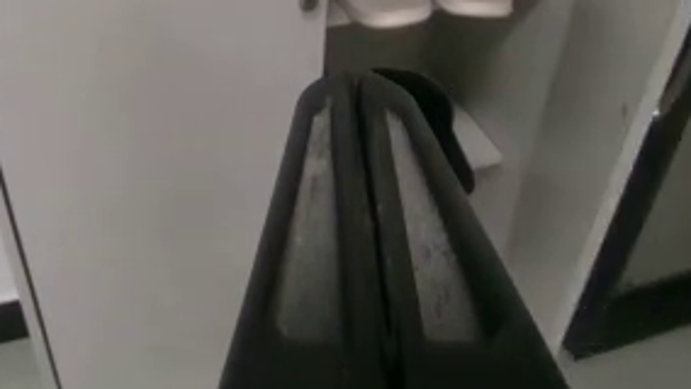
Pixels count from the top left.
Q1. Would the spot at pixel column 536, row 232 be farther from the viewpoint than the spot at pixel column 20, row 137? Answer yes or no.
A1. yes

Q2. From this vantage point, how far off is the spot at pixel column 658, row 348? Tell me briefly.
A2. About 42.3 in from the camera.

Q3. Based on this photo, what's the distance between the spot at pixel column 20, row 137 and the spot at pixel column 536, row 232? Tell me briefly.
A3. Close to 19.0 in.

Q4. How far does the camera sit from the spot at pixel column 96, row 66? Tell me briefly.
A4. 18.7 in or so.

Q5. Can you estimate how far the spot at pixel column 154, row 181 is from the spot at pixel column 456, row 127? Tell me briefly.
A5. Best guess: 14.7 in.

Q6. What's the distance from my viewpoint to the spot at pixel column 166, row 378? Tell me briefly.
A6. The depth is 28.2 in.

